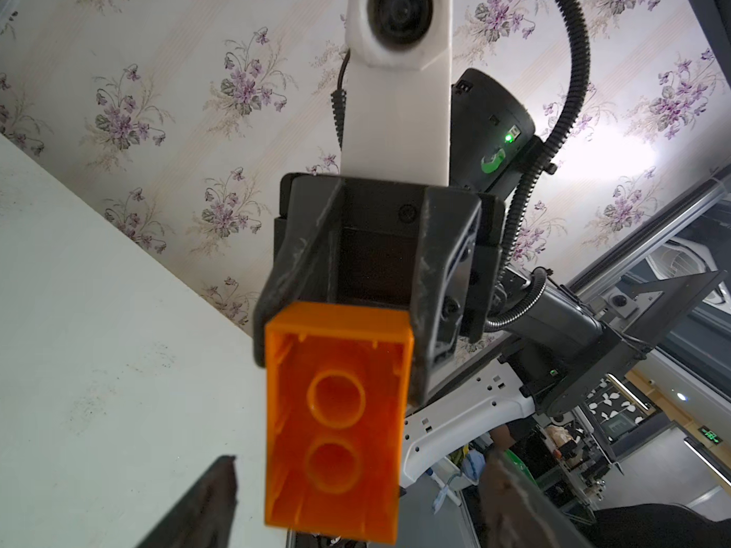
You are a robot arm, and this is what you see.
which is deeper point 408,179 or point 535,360 point 535,360
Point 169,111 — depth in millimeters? 592
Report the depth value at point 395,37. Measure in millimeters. 127
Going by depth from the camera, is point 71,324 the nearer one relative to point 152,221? yes
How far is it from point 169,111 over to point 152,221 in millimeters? 188
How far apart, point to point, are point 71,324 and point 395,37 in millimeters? 469
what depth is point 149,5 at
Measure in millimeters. 538
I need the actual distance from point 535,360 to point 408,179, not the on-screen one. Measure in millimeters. 331
